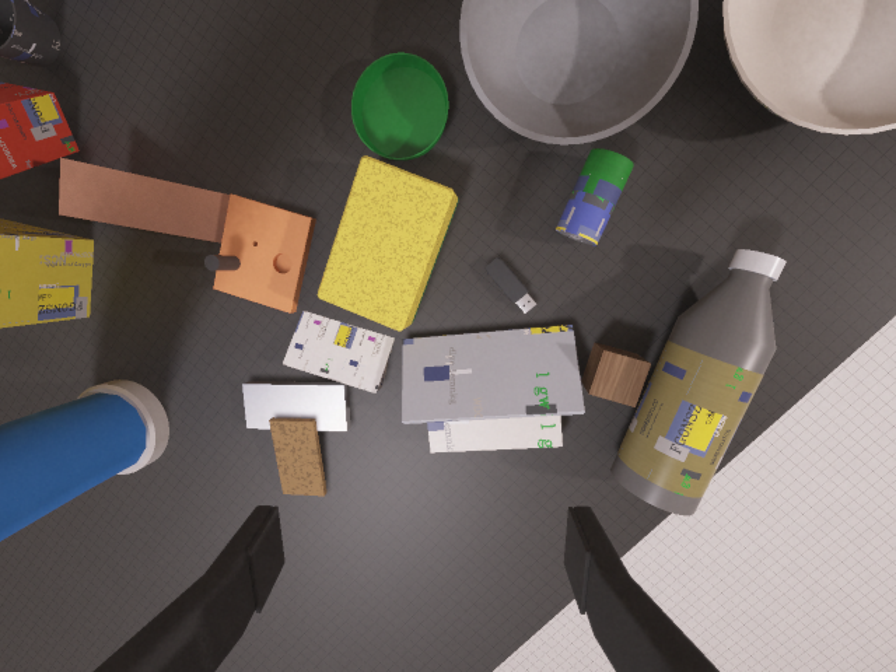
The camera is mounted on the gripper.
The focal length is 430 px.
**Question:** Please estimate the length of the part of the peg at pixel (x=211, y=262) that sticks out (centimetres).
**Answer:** 3 cm

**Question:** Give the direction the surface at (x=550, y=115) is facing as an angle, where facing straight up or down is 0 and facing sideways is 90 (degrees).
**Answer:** 41 deg

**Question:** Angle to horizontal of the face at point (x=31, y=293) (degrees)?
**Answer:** 90 deg

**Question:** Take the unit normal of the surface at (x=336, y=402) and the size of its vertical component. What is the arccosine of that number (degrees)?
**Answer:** 1 deg

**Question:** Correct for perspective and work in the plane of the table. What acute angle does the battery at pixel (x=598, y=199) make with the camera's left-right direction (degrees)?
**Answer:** 68 deg

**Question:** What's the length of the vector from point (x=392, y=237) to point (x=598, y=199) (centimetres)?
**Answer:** 15 cm

